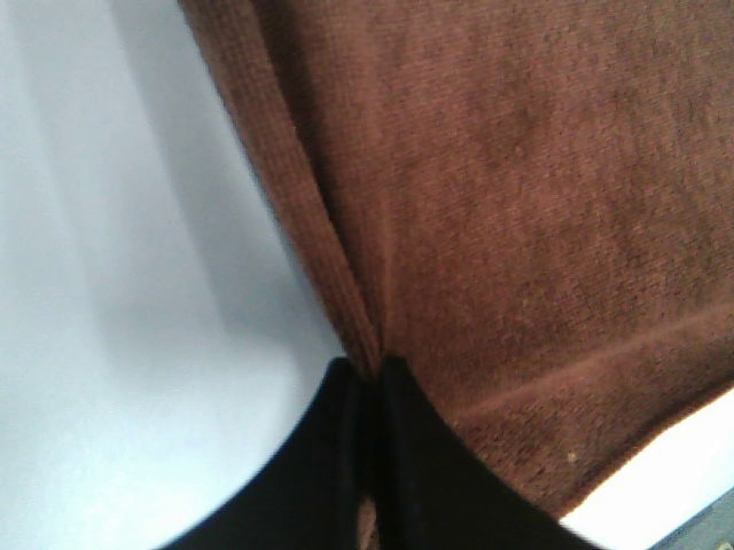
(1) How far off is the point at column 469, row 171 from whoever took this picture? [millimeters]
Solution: It's about 144 mm away.
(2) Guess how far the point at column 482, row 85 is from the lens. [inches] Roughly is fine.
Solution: Around 6 in.
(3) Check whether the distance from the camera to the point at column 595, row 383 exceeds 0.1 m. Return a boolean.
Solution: True
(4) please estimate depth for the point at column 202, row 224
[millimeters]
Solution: Looks like 117 mm.
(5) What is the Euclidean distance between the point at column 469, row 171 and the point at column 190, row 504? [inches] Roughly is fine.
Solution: 4 in or so.
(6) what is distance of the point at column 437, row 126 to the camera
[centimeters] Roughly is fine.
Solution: Roughly 14 cm from the viewpoint.
